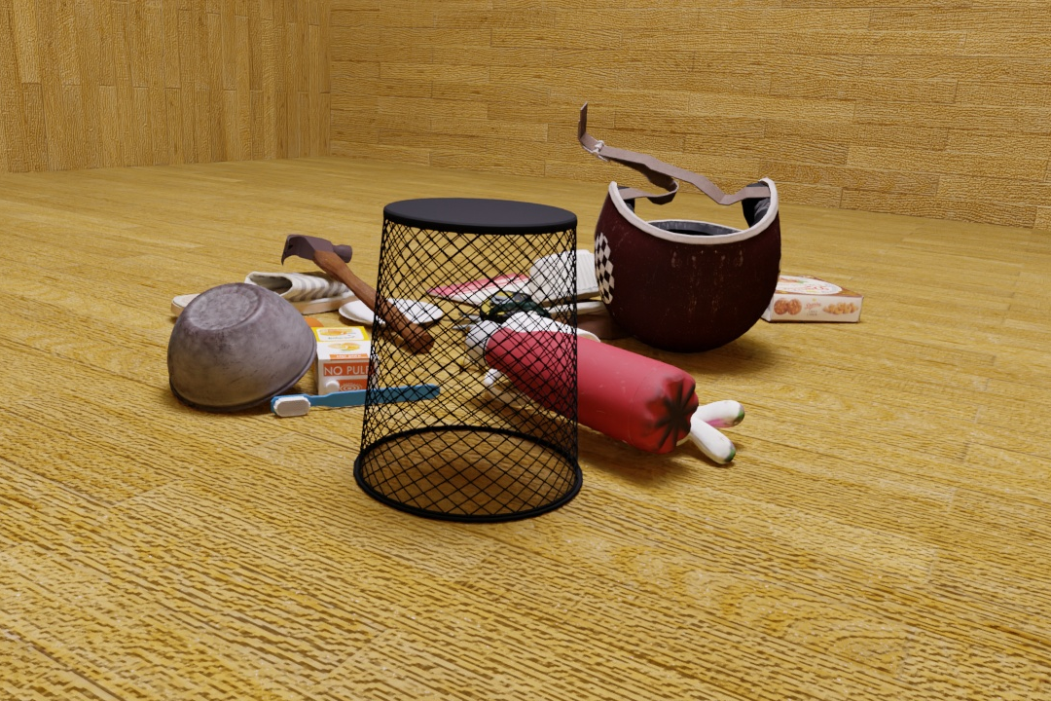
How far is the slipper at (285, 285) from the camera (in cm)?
118.5
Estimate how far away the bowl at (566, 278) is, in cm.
123.2
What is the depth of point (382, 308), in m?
1.121
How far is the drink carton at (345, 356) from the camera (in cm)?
92.1
